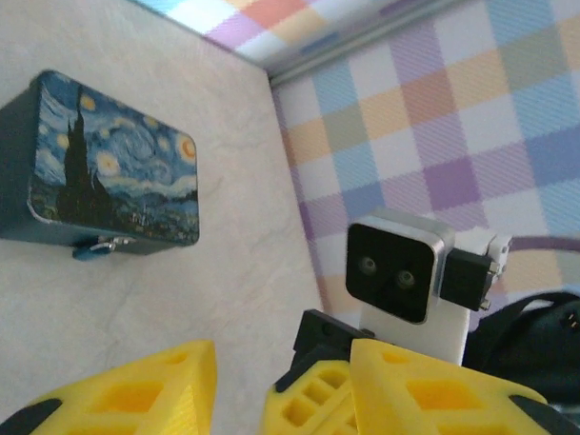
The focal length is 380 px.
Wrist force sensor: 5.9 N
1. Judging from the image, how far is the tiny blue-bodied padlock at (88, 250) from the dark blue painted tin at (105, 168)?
0.082 m
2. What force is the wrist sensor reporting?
5.9 N
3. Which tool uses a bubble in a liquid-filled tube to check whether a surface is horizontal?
A spirit level does that.
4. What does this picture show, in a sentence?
A dark tin with a swirling night-sky painting on its lid sits on a pale marbled surface, with yellow gripper fingers, a small camera-like device and checked cloth also in view.
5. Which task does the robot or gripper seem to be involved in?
It seems to be approaching a small latched tin, perhaps to handle or open it.
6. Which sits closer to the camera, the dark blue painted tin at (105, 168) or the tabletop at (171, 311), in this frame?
The dark blue painted tin
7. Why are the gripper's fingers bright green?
They aren't green; the fingers are yellow.
